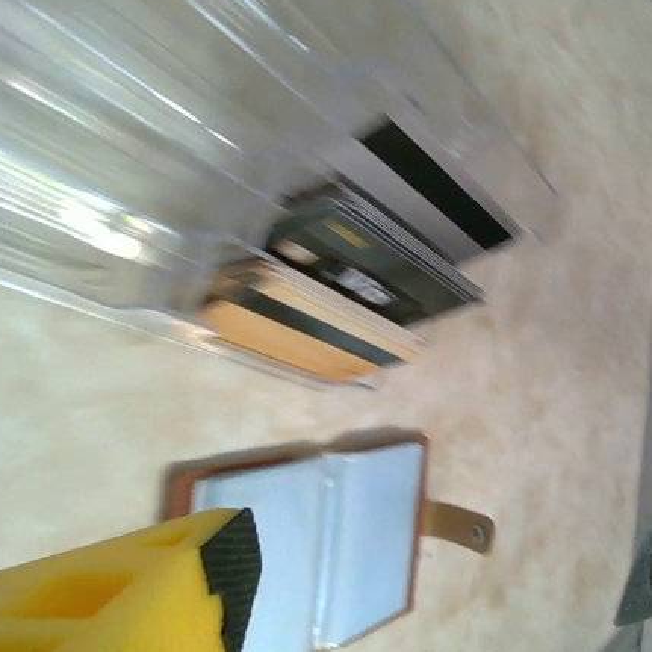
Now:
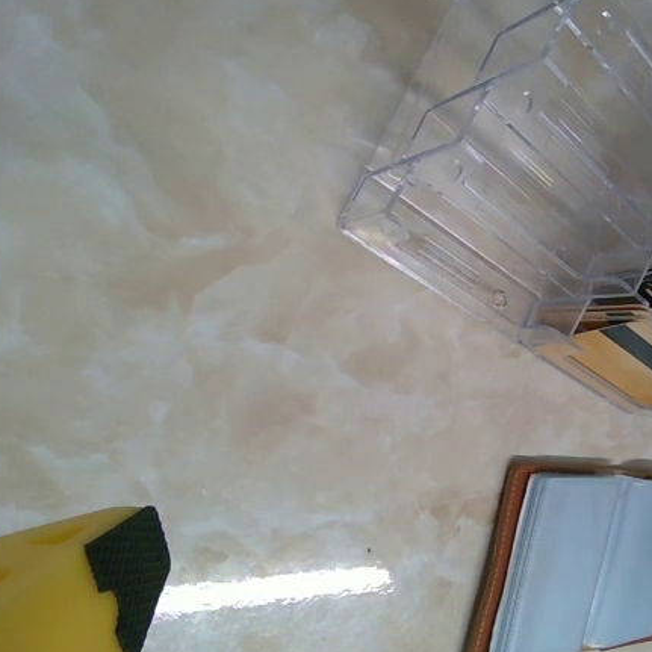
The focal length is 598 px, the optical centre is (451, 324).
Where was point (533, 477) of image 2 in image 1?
[202, 484]
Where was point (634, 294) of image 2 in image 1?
[260, 253]
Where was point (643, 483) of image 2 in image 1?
[356, 457]
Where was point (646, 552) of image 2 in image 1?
[375, 529]
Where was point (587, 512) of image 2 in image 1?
[287, 506]
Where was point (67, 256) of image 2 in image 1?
out of view
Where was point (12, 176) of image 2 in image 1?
out of view
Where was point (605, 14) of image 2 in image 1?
out of view
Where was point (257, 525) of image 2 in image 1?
out of view
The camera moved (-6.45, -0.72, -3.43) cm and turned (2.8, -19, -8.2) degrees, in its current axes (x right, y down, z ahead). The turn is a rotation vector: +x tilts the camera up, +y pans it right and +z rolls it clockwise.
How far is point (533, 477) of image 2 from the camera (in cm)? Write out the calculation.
In image 1: (202, 484)
Lens distortion: small
With the camera's turn undone = (202, 484) rotated by (-2.8, 19, 8.2) degrees = (391, 480)
Shift in x = 391 - 533 = -142 px
Pixels from centre = 391 - 451 = -60 px
Depth = (focal length * move right - pixels from centre * move ahead) / shift = (598 * (-6.45) - (-60) * (-3.43)) / (-142) = (-3857.1 - 205.8) / (-142) = -4062.9 / (-142) = 28.6 cm
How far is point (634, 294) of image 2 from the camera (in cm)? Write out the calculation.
In image 1: (260, 253)
Lens distortion: small
With the camera's turn undone = (260, 253) rotated by (-2.8, 19, 8.2) degrees = (474, 274)
Shift in x = 474 - 634 = -160 px
Pixels from centre = 474 - 451 = 23 px
Depth = (focal length * move right - pixels from centre * move ahead) / shift = (598 * (-6.45) - 23 * (-3.43)) / (-160) = (-3857.1 - (-78.89)) / (-160) = -3778.21 / (-160) = 23.6 cm
